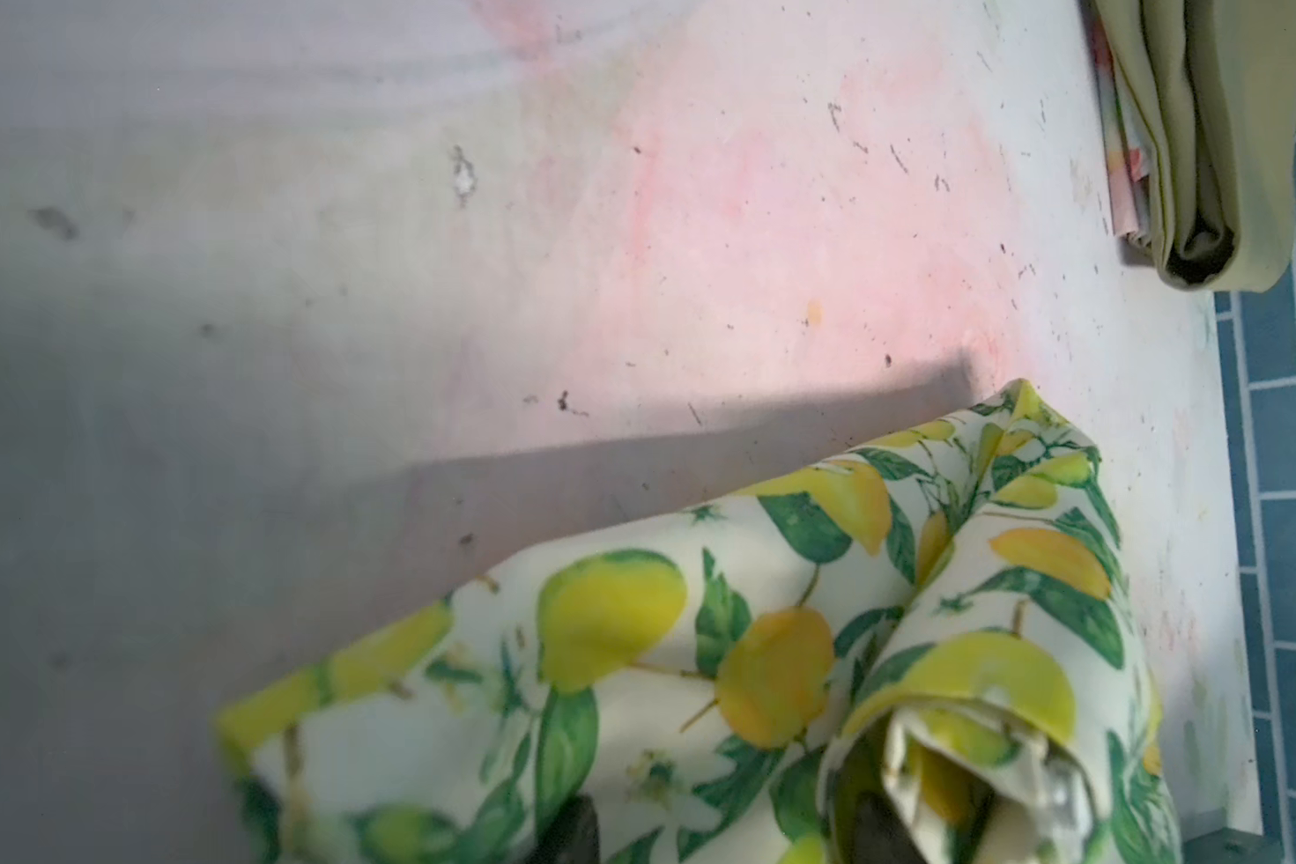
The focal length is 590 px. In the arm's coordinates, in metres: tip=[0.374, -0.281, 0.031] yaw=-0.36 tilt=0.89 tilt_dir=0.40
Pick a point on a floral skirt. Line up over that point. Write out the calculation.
Floral skirt: at (1123, 176)
Going straight down, the gripper lands at: (716, 815)
Offset right in the image ≈ 0.289 m
Offset up in the image ≈ 0.217 m
Image right, in the arm's axes = (cos(yaw), sin(yaw)) = (cos(-0.36), sin(-0.36)) = (0.936, -0.352)
Image up, in the arm's axes = (-sin(yaw), cos(yaw)) = (0.352, 0.936)
Move = offset right × image right + offset up × image up = 0.289 × (0.936, -0.352) + 0.217 × (0.352, 0.936) = (0.347, 0.101) m
New position = tip + move = (0.374, -0.281) + (0.347, 0.101) = (0.721, -0.180) m
Distance to move = √(0.347² + 0.101²) = 0.361 m
Already lined up (within 0.02 m)? 0.361 ≥ 0.02, so no
